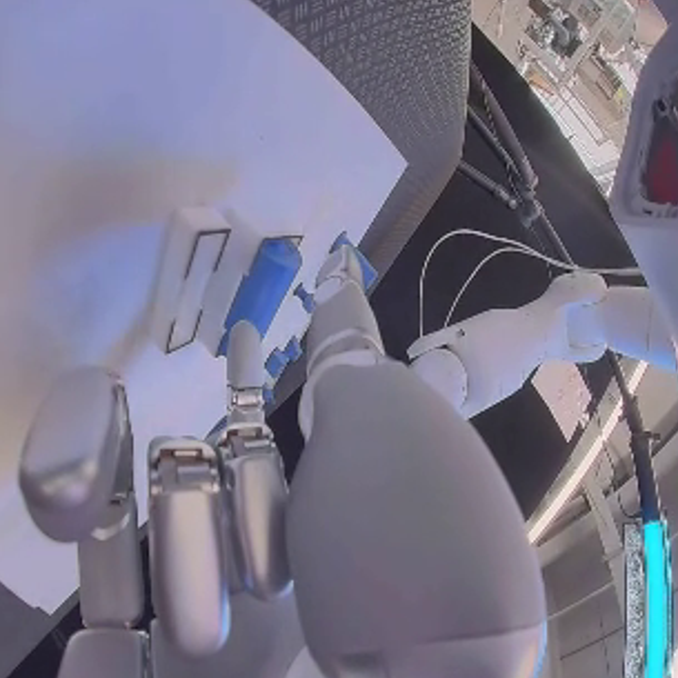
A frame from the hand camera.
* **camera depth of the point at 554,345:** 43 cm
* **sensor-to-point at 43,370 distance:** 7 cm
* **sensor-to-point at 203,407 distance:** 25 cm
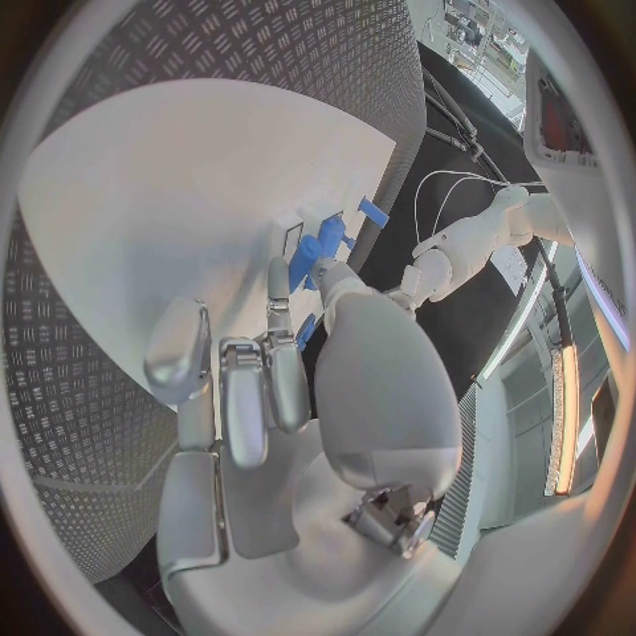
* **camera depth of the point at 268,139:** 7 cm
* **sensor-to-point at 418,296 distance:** 34 cm
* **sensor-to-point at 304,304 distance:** 28 cm
